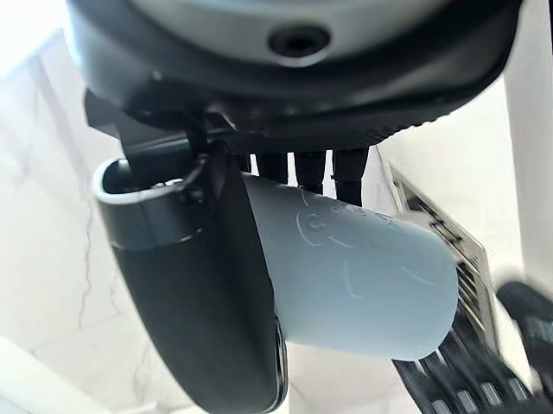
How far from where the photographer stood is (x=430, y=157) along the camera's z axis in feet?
1.303

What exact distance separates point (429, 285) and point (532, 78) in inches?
8.00

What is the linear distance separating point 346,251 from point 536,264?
0.304 metres

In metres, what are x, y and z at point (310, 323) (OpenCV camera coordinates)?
(0.012, 0.038, 0.091)

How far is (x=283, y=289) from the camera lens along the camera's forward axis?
0.089 metres

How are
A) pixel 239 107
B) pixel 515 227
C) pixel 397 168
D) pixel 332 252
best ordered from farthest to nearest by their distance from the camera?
pixel 397 168, pixel 515 227, pixel 332 252, pixel 239 107

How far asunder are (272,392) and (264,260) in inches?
1.60

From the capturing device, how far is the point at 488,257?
0.338 meters

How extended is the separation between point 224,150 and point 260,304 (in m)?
0.043

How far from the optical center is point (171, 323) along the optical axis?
6.4 centimetres

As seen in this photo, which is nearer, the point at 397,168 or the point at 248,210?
the point at 248,210

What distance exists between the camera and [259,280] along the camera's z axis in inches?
2.96

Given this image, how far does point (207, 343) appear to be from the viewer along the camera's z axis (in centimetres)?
6.7

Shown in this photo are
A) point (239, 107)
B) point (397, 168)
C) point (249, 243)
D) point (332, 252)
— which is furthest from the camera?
point (397, 168)

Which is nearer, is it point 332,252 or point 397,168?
point 332,252

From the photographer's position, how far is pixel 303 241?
0.095 meters

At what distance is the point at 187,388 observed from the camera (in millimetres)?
73

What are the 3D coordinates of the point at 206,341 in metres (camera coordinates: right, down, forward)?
(-0.018, 0.032, 0.066)

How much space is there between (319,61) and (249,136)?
0.096 ft

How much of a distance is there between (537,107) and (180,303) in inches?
11.24

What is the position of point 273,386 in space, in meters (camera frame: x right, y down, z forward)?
(-0.001, 0.053, 0.081)

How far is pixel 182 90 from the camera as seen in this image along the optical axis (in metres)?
0.047

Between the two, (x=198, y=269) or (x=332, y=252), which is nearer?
(x=198, y=269)
